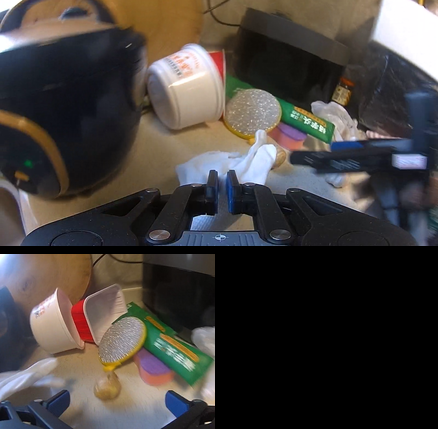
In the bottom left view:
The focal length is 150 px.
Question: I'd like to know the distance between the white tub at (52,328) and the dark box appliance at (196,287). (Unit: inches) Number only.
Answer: 11.8

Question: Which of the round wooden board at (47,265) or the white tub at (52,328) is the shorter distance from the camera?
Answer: white tub

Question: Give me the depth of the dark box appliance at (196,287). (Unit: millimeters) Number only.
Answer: 261

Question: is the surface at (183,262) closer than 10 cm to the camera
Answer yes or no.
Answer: no

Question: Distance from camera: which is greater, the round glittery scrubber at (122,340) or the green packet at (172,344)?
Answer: round glittery scrubber

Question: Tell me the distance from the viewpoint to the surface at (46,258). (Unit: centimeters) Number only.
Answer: 37.1

